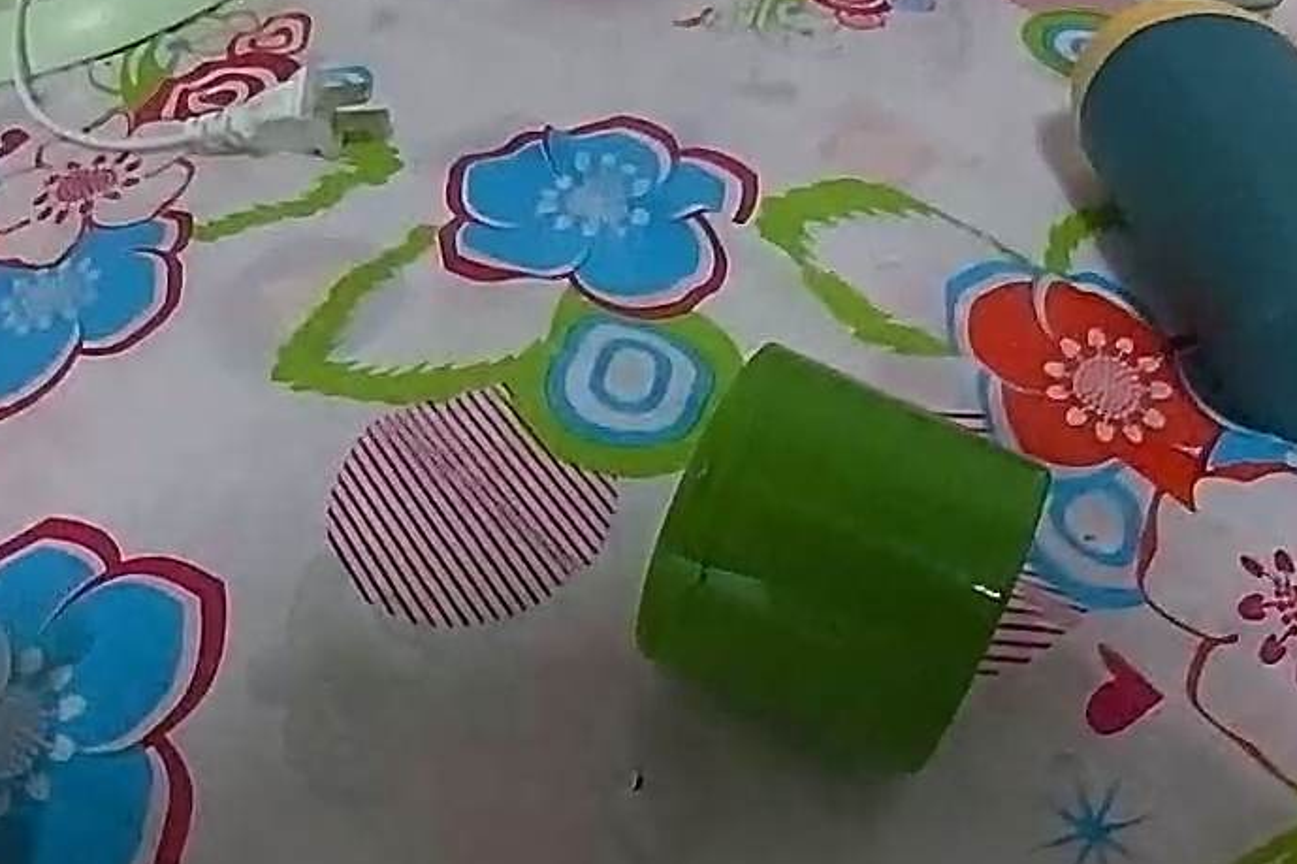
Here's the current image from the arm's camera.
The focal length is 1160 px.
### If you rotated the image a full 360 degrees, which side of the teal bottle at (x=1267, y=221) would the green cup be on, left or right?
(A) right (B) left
B

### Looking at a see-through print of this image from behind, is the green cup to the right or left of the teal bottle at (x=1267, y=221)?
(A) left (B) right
B

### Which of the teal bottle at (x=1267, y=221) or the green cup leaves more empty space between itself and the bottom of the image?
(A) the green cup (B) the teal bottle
B

